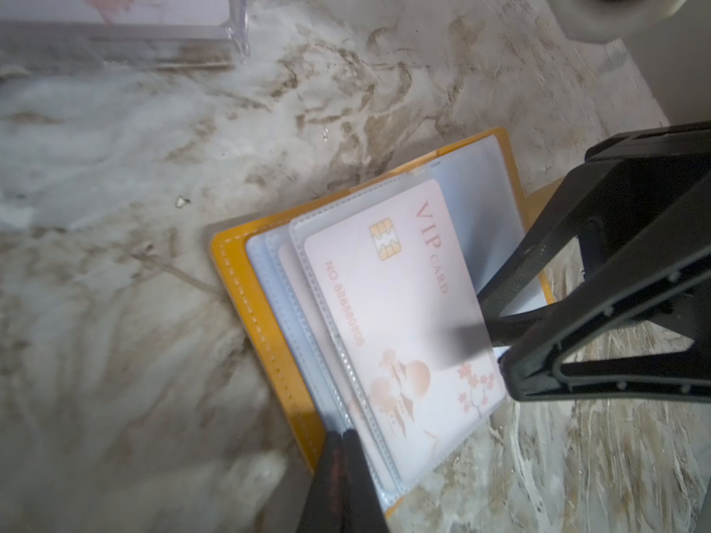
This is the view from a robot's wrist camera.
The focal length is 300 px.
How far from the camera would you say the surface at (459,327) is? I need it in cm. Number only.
11.0
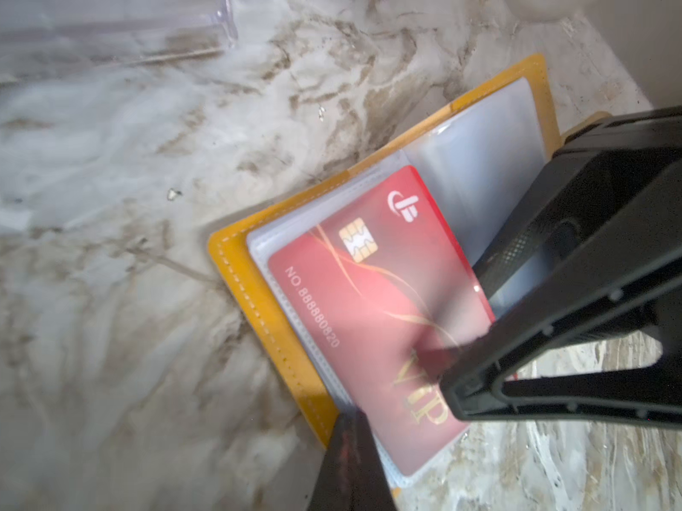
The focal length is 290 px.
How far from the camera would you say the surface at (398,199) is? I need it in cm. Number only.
9.1
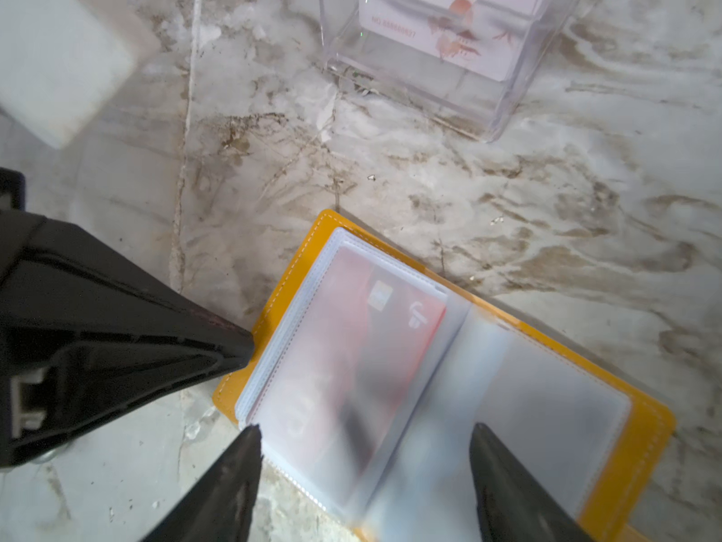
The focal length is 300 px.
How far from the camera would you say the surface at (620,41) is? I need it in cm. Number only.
14.1
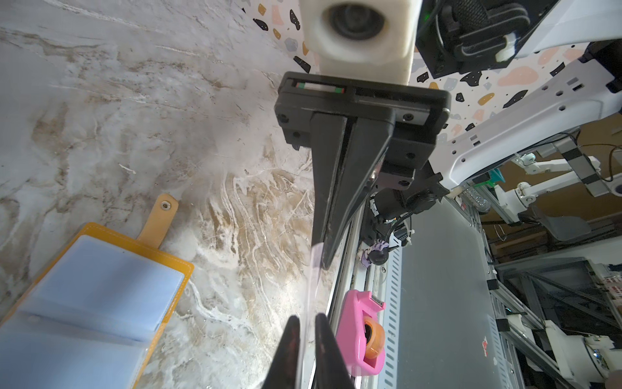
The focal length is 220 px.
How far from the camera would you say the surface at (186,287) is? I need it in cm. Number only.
23.6
